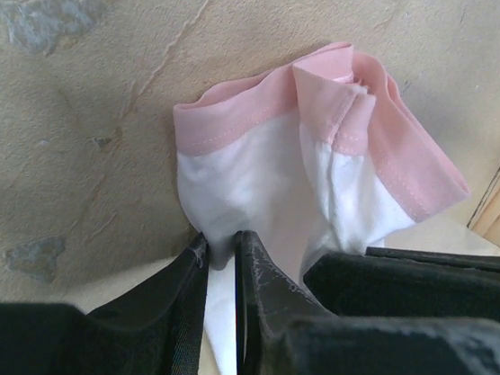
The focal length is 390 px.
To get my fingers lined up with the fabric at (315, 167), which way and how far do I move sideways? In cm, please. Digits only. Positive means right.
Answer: 2.9
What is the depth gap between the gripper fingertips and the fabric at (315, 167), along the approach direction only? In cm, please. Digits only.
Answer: 0.6
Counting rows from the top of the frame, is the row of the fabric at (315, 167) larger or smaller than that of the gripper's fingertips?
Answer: smaller
